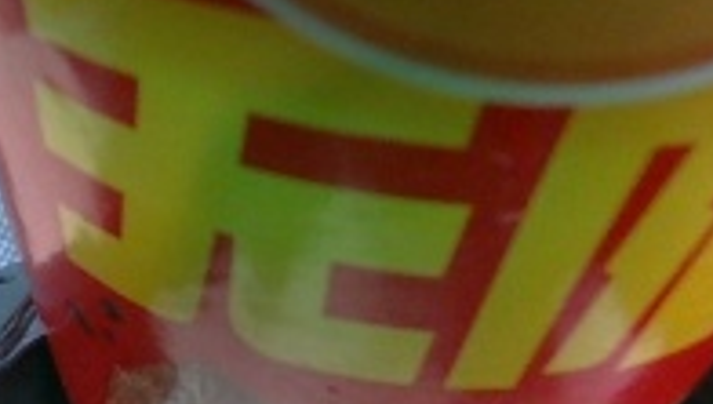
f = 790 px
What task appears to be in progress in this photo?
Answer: The camera appears to be positioned very close to a red and yellow container, possibly to grasp or inspect it.
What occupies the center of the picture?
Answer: A glossy red container with large yellow lettering occupies the center of the picture.
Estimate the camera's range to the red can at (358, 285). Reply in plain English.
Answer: Roughly 1.9 in from the viewpoint.
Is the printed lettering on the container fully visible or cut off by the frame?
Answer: The printed lettering is cut off by the frame on the right side.
